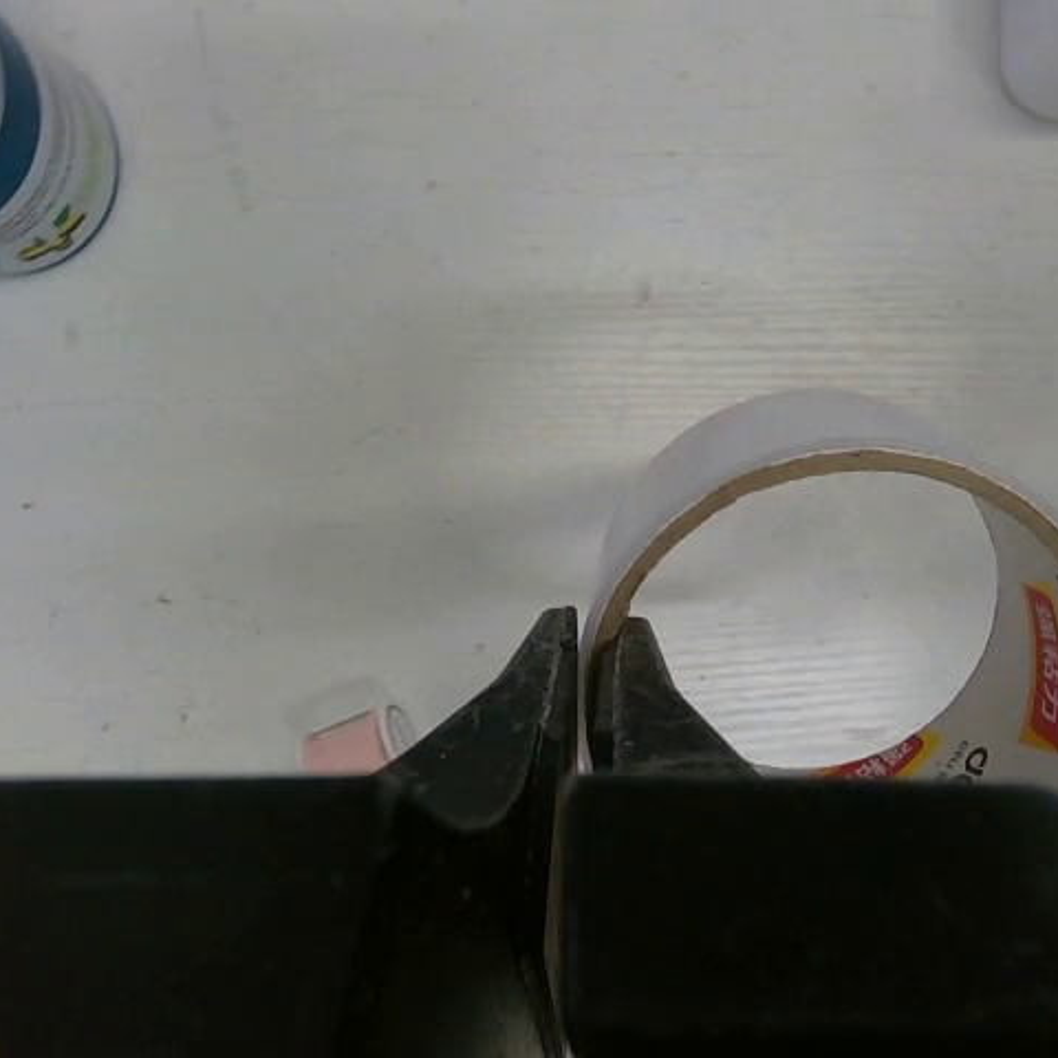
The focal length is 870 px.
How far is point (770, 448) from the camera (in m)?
0.127
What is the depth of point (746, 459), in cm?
12.6
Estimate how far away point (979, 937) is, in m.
0.031
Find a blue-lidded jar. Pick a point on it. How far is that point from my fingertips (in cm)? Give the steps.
Where the fingertips would meet: at (600, 634), depth: about 14.9 cm
Blue-lidded jar: at (27, 133), depth: about 20.4 cm
Forward = object depth - fingertip depth = 20.4 - 14.9 = 5.5 cm
Right of the fingertips: about -13.9 cm
Down from the fingertips: about -11.3 cm
Total distance = sqrt(forward^2 + right^2 + down^2) = sqrt(5.5^2 + (-13.9)^2 + (-11.3)^2) = 18.7 cm
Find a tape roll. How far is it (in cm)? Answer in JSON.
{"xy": [1037, 710], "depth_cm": 14.5}
